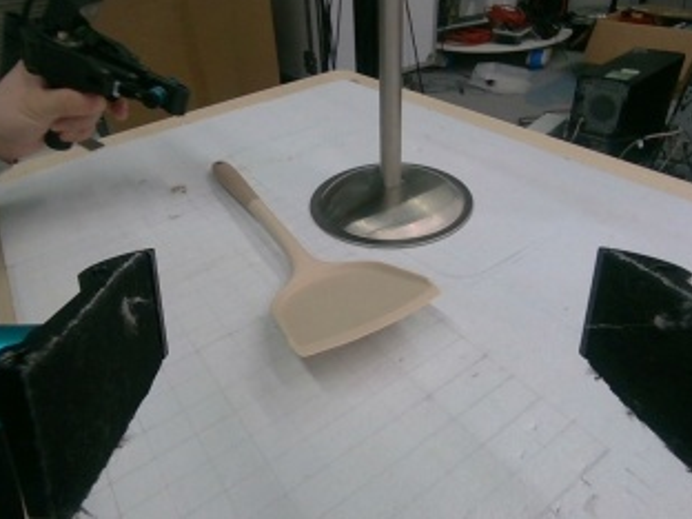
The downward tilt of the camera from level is 37 deg.
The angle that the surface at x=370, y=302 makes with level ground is 16 deg.
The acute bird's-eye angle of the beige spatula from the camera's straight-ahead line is 29 deg.
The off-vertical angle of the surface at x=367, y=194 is 81 deg.
